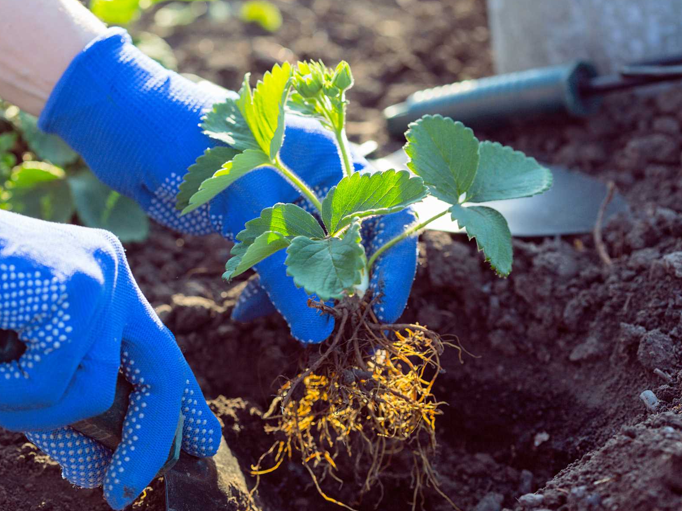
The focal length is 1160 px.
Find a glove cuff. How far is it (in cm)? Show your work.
Position in the image: (127, 116)
Edges: (71, 63), (186, 171)
Apparent span = √((186 - 71)² + (171 - 63)²) = 158 px
True span ≈ 8.4 cm
Distance from the camera = focal length · true span / apparent span = 1160 · 8.4 / 158 = 61.7 cm
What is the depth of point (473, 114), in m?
0.800
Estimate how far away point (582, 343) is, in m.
0.615
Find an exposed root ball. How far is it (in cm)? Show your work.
Position in the image: (361, 404)
Edges: (311, 476), (417, 325)
Apparent span = √((417 - 311)² + (476 - 325)²) = 184 px
True span ≈ 9.4 cm
Distance from the camera = focal length · true span / apparent span = 1160 · 9.4 / 184 = 59.3 cm
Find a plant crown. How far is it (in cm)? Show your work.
Position in the image: (355, 193)
Edges: (193, 166), (548, 188)
Apparent span = √((548 - 193)² + (188 - 166)²) = 356 px
True span ≈ 16.2 cm
Distance from the camera = focal length · true span / apparent span = 1160 · 16.2 / 356 = 52.8 cm
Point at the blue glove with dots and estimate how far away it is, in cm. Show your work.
Position in the image: (170, 139)
Edges: (66, 73), (402, 304)
Apparent span = √((402 - 66)² + (304 - 73)²) = 408 px
True span ≈ 21.5 cm
Distance from the camera = focal length · true span / apparent span = 1160 · 21.5 / 408 = 61.1 cm
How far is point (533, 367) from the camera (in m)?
0.630
